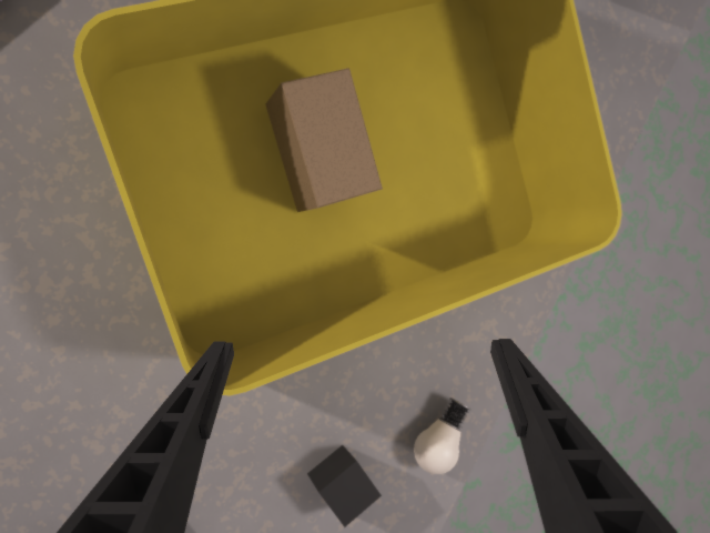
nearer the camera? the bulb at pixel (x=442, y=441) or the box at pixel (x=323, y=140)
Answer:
It's the box.
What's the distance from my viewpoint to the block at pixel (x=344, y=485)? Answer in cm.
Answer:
About 35.0 cm.
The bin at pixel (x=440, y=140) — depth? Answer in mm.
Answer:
Maybe 390 mm.
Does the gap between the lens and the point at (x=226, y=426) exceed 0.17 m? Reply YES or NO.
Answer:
YES
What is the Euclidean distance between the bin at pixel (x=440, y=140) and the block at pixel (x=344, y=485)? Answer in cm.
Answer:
Around 23.3 cm, point to point.
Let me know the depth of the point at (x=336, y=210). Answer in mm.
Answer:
It's roughly 368 mm from the lens.
